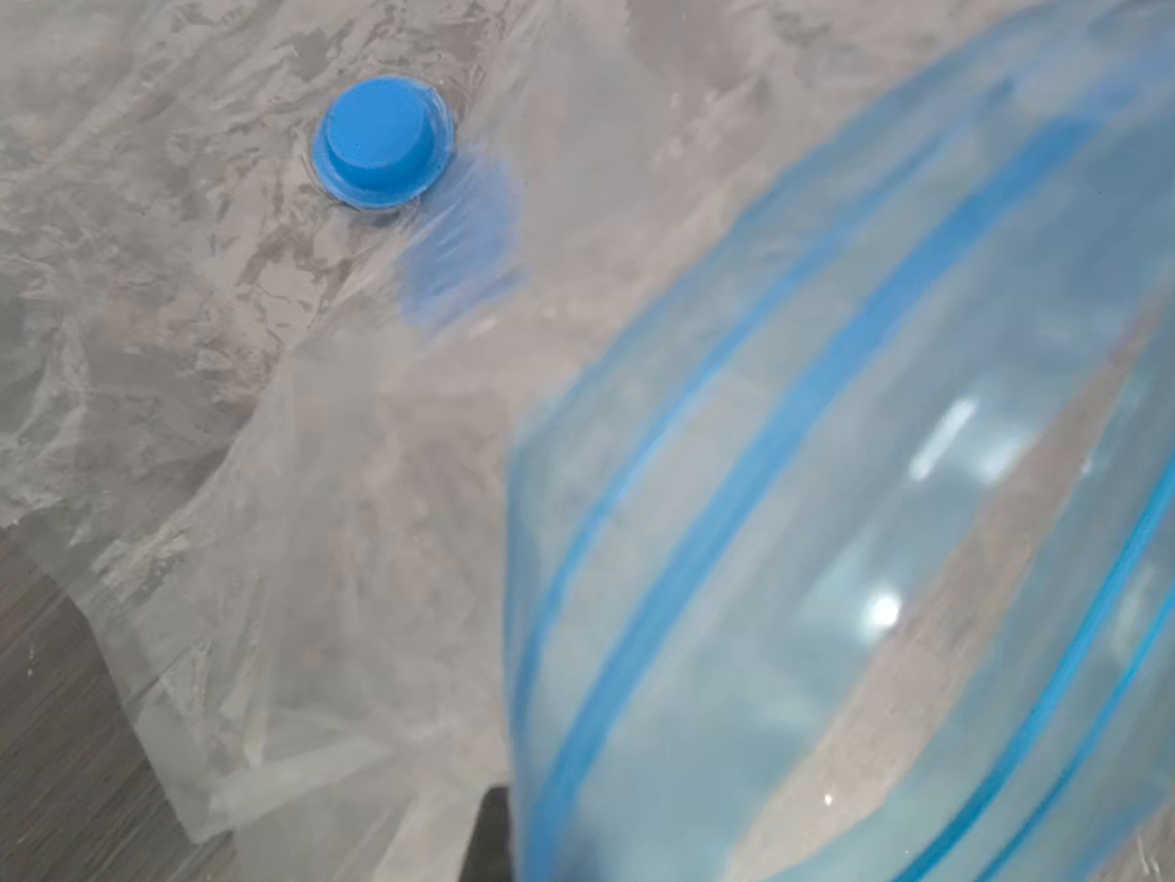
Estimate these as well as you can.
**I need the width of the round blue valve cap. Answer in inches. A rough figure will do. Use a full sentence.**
Side to side, the width of the round blue valve cap is about 2 inches.

